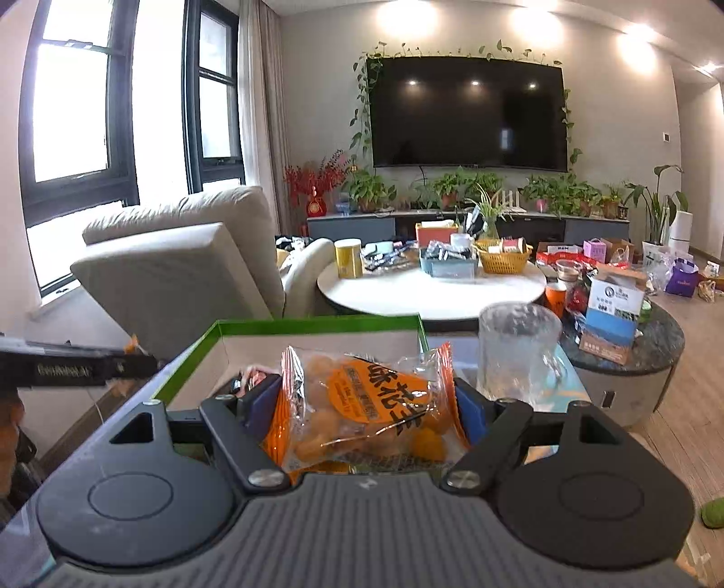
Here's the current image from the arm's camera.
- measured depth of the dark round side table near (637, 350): 0.67 metres
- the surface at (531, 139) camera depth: 2.18 metres
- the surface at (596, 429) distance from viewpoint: 0.07 metres
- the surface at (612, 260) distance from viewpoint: 2.01 metres
